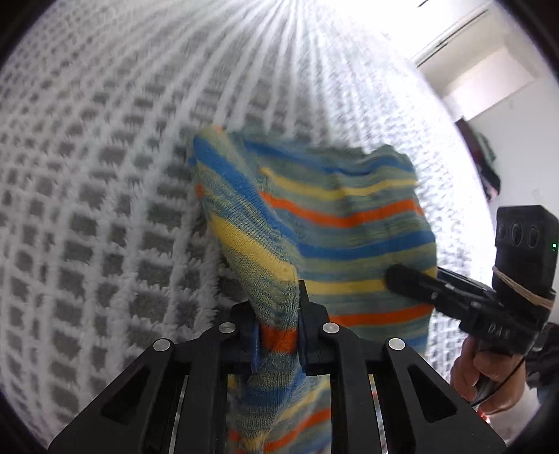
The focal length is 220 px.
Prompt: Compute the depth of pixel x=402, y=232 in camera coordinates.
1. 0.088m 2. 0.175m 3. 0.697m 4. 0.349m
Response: 2

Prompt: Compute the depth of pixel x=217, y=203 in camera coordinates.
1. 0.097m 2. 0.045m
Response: 1

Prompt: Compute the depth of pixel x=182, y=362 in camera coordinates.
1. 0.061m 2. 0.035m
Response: 1

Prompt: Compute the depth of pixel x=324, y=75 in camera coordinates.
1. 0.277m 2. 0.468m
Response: 1

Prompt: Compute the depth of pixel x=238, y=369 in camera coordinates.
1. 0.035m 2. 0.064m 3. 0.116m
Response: 2

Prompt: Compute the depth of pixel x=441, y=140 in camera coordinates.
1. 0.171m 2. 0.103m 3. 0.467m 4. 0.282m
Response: 3

